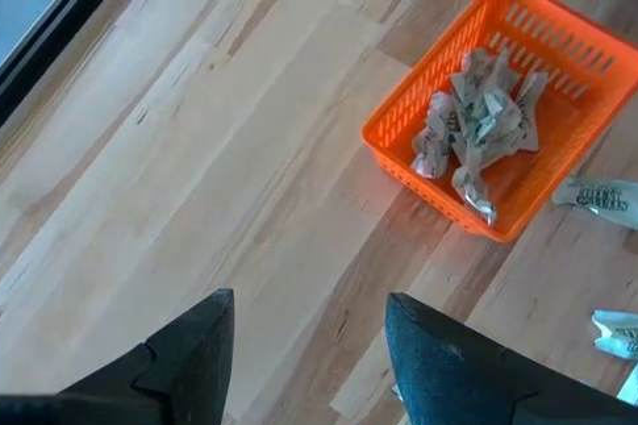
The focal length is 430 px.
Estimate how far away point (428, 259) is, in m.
0.31
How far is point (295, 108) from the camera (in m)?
0.34
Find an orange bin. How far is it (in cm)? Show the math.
Position in the image: (597, 66)
Edges: (436, 45), (577, 161)
Apparent size = √((577 - 436)² + (161 - 45)²) = 183 px
Real size ≈ 11.3 cm
Distance from the camera = focal length · real size / apparent size = 430 · 11.3 / 183 = 26.6 cm
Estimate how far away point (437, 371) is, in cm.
8.4
